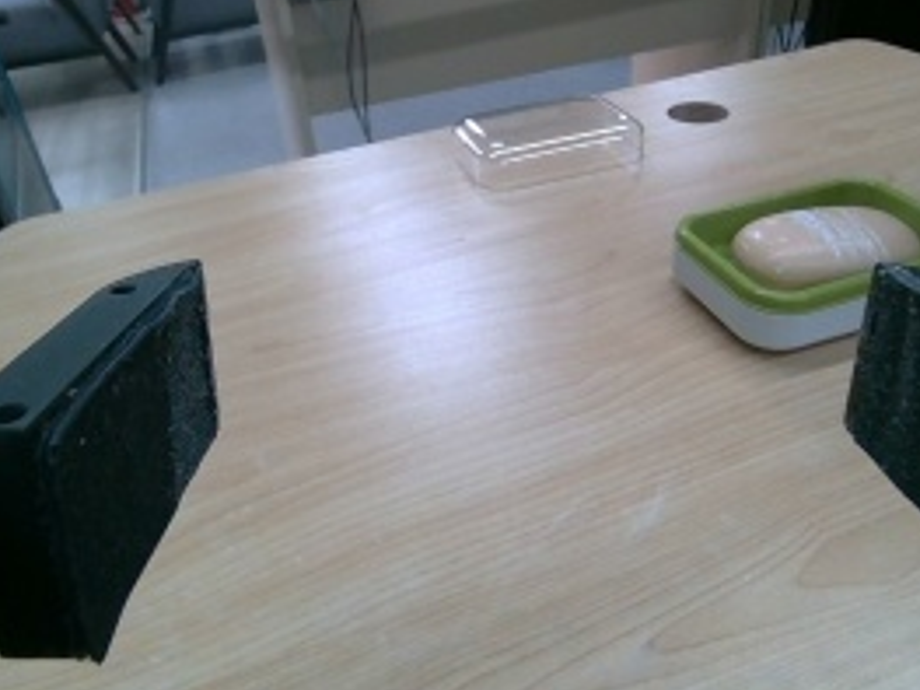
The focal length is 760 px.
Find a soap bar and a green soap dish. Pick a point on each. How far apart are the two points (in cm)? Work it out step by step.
Soap bar: at (802, 246), depth ≈ 37.3 cm
Green soap dish: at (781, 316), depth ≈ 34.7 cm
Offset in the image plane ≈ 4.0 cm
Depth offset = 37.3 - 34.7 = 2.6 cm
Distance = sqrt(offset in the image plane^2 + depth offset^2) = sqrt(4.0^2 + 2.6^2) = 4.8 cm
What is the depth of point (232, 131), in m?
2.431
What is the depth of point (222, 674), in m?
0.258
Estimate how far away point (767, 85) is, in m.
0.655
